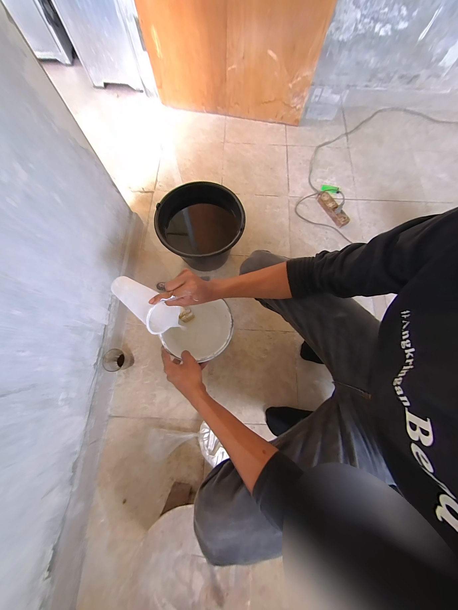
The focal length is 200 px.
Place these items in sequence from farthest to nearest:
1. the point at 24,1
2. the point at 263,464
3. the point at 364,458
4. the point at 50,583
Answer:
1. the point at 24,1
2. the point at 50,583
3. the point at 364,458
4. the point at 263,464

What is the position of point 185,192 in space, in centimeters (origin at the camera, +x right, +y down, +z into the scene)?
(-14.2, -36.5, 66.4)

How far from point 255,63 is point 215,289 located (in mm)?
976

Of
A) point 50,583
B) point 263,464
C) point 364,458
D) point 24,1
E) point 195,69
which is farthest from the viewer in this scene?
point 24,1

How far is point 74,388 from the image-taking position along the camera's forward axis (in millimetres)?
520

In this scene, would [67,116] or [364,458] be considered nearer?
[364,458]

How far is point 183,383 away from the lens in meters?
0.395

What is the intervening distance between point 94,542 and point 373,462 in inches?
28.50

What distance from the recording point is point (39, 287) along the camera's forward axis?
16.32 inches

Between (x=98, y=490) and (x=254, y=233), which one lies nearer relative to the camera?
(x=98, y=490)

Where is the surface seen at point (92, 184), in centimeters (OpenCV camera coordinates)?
(-36.8, -32.8, 55.4)

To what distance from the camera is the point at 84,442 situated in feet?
1.811

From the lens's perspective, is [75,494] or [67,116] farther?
[75,494]

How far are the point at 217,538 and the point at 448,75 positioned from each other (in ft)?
5.661

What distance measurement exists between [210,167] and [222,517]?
111.9 cm

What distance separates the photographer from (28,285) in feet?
1.286

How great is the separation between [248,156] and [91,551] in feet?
4.740

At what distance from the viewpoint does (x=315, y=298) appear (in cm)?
46.6

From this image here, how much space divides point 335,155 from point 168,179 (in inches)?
29.71

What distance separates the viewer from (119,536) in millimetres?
547

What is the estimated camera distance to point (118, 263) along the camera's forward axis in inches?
27.31

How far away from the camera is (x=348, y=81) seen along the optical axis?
91.5 cm

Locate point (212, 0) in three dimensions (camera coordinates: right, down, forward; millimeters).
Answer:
(-56, -1042, 699)
